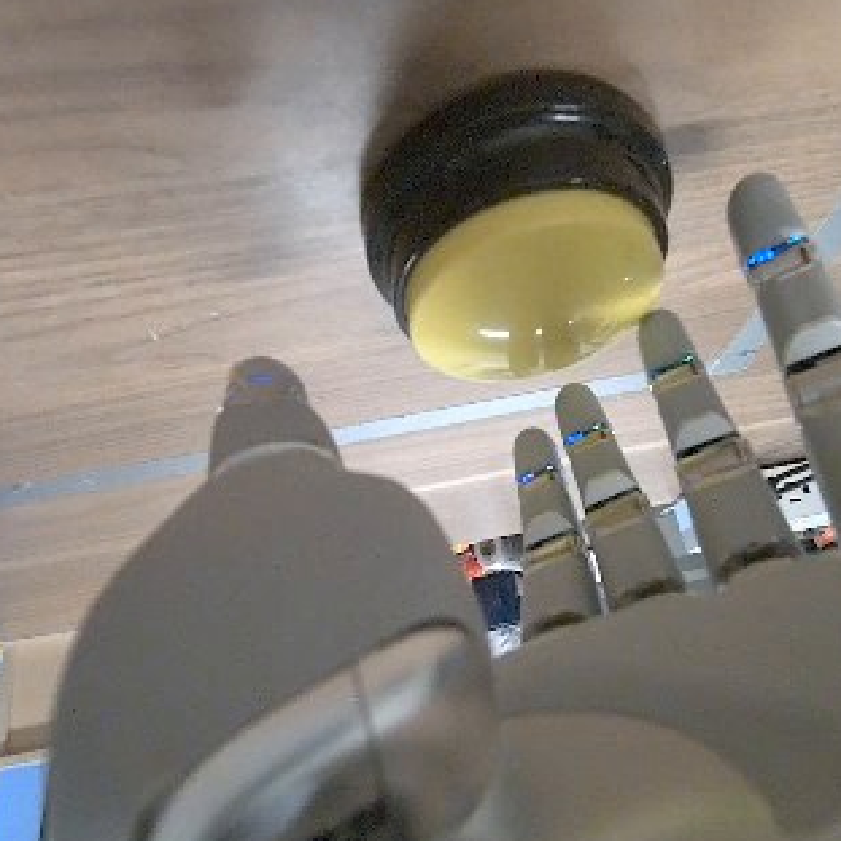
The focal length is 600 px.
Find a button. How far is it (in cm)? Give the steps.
Location: (521, 233)
Edges: (386, 298), (663, 147)
Apparent size = √((663 − 386)² + (298 − 147)²) = 315 px
True size ≈ 7.8 cm
Depth = focal length × true size / apparent size = 600 × 7.8 / 315 = 14.9 cm
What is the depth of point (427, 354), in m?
0.166
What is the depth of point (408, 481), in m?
0.362
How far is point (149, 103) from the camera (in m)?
0.124
